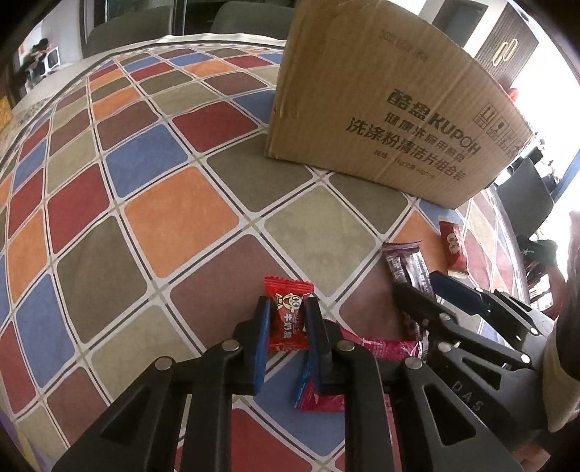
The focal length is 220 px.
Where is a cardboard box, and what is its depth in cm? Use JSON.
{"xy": [379, 99], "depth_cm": 11.3}
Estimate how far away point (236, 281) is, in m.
0.132
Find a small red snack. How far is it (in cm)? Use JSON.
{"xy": [286, 294], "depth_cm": 12.1}
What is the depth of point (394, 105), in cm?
11.5
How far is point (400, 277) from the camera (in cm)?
15.3
